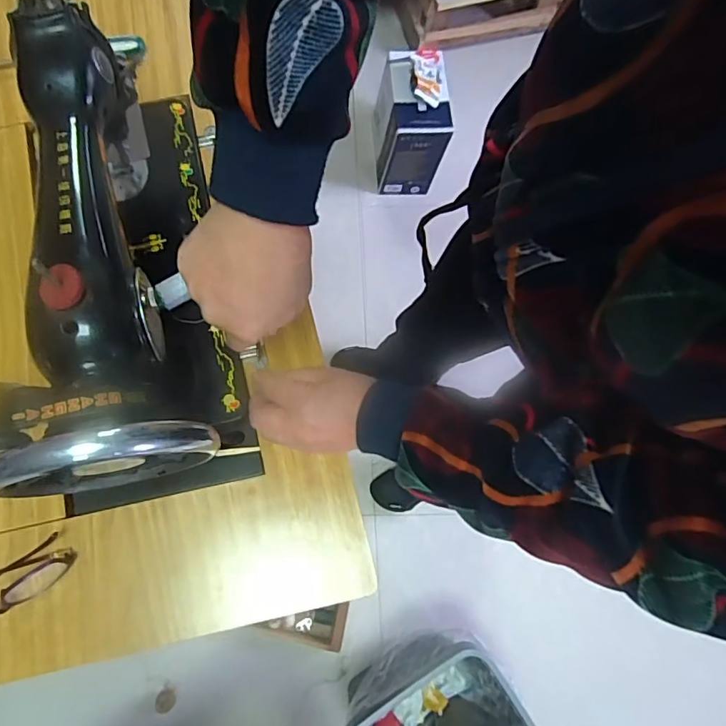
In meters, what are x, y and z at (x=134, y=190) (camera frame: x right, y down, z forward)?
(-0.254, -0.187, 0.537)

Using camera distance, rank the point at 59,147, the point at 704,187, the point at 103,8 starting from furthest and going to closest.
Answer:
the point at 103,8
the point at 59,147
the point at 704,187

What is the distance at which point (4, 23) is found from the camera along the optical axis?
1.764 feet

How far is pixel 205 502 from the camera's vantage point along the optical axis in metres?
0.441

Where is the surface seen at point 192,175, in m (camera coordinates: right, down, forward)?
(-0.183, -0.196, 0.525)

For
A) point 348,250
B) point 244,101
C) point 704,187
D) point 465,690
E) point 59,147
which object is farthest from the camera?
point 348,250

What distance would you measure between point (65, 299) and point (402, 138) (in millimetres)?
1058

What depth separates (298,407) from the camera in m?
0.430

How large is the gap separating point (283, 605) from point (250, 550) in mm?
53

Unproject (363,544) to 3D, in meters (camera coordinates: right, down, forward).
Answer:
(-0.004, 0.160, 0.454)

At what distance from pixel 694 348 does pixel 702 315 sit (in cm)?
1.4

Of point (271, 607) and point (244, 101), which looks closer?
point (244, 101)

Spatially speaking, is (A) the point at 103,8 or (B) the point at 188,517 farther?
(A) the point at 103,8

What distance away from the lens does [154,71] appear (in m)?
0.558

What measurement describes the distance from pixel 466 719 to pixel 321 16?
1090 millimetres

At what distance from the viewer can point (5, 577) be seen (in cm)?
39.4

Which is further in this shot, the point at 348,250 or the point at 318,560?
the point at 348,250

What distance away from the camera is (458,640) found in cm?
92.3

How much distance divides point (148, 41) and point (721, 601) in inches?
28.15

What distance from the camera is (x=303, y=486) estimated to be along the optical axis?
0.464 metres

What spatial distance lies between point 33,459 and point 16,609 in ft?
0.808

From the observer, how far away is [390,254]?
1387mm

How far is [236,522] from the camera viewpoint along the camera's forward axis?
44.3cm
